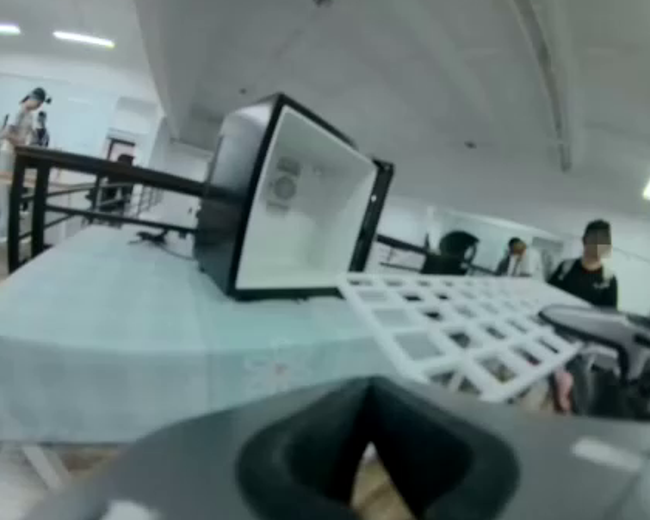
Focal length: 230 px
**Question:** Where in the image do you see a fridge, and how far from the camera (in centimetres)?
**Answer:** [296, 198], 80.8 cm

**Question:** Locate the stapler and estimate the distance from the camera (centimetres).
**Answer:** not visible

